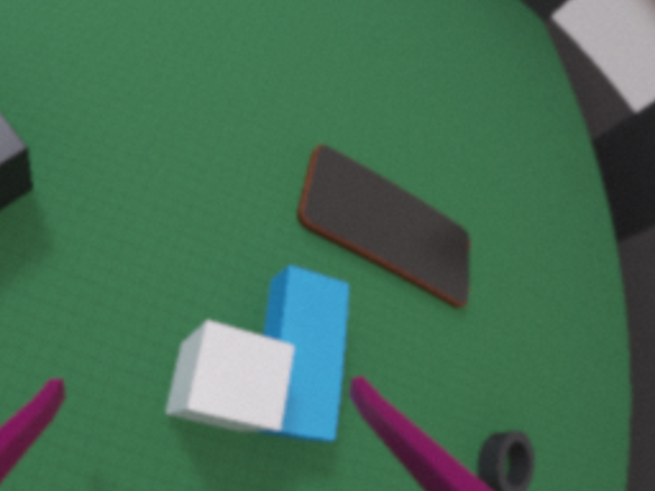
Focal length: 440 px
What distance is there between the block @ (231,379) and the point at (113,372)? about 2.5 inches
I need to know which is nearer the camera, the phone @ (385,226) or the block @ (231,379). the block
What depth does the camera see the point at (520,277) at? about 14.7 inches
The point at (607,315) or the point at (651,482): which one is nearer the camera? the point at (607,315)
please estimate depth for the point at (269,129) about 11.3 inches
